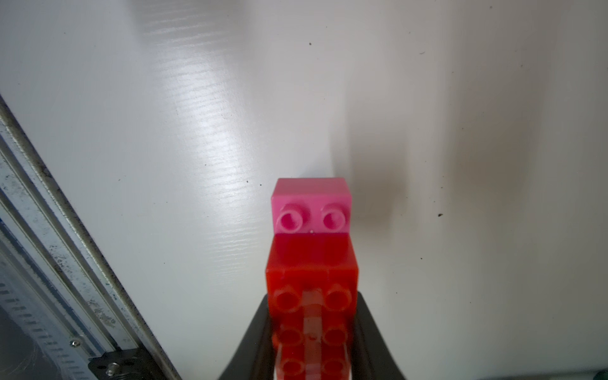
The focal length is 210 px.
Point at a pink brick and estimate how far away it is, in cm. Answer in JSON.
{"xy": [311, 202], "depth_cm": 8.5}
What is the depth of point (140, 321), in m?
0.24
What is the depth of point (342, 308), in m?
0.07
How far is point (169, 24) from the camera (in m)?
0.14
